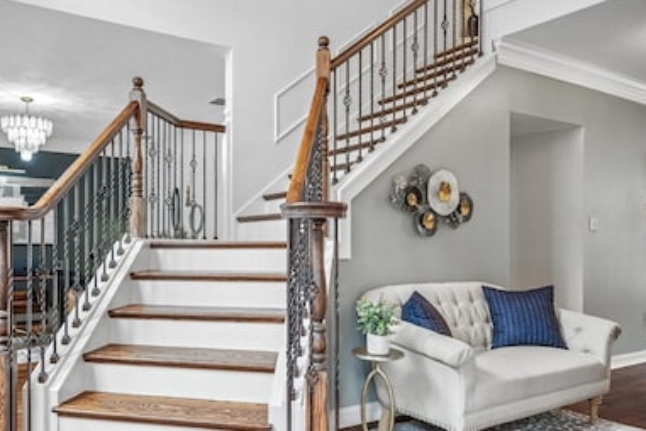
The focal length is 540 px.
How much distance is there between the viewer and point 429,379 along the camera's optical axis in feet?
10.1

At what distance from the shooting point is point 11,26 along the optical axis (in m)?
3.77

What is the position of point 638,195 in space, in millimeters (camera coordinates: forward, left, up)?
(5909, -3108, 190)

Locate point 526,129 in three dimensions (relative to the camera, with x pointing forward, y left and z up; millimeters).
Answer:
(5566, -1929, 827)

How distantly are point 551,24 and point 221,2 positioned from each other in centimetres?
256

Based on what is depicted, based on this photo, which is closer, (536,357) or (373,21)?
(536,357)

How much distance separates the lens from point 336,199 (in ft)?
11.4

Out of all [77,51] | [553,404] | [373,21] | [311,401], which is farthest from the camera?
[373,21]

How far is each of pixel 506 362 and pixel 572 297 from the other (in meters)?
2.37

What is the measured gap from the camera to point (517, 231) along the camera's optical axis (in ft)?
19.7

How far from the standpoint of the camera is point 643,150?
19.6 ft

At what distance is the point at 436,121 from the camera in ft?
13.7

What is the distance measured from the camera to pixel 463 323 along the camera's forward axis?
3.82 m

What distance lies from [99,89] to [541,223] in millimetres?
4770

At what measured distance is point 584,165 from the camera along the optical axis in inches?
212

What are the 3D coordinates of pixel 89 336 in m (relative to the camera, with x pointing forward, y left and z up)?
(2.68, 1.24, -0.64)

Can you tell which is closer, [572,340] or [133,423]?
[133,423]

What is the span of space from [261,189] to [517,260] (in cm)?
300

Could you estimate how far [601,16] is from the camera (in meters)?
4.18

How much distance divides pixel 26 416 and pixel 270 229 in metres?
2.13

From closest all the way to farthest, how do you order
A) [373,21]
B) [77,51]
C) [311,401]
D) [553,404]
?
[311,401] < [553,404] < [77,51] < [373,21]

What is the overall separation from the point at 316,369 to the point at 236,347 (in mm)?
881

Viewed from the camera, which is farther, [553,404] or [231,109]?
[231,109]
